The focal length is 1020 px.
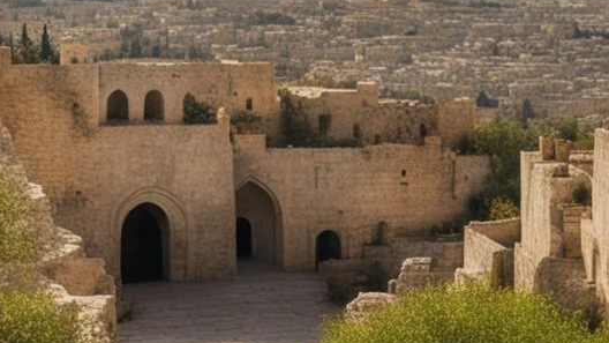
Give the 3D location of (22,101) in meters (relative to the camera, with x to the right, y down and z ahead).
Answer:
(-6.59, -1.64, 23.53)

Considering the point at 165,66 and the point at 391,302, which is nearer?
the point at 391,302

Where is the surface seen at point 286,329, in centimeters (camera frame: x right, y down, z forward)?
(-35, 294, 1935)

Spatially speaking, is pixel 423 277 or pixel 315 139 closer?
pixel 423 277

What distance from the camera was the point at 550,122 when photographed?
115ft

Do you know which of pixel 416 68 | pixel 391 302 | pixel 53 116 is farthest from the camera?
pixel 416 68

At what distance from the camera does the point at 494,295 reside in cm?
1043

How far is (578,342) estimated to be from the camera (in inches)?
360

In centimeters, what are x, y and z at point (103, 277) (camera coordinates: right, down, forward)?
(-317, 166, 1608)

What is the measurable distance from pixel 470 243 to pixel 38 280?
30.3ft

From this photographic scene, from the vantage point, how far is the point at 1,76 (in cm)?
2339

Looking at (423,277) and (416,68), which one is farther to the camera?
(416,68)

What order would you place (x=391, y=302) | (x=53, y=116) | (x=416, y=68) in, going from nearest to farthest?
1. (x=391, y=302)
2. (x=53, y=116)
3. (x=416, y=68)

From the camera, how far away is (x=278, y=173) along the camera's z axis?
25.2 m

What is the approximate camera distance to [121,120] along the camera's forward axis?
25.5 m

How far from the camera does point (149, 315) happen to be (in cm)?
2082

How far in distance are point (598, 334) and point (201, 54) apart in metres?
57.5

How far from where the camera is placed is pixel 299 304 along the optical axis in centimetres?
2182

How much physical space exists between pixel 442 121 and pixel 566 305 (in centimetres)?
1365

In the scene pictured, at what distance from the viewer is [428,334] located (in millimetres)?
9053

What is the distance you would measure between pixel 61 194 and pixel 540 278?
13.3 metres

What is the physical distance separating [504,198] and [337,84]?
10.9 metres

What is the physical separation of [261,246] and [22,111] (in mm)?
7208
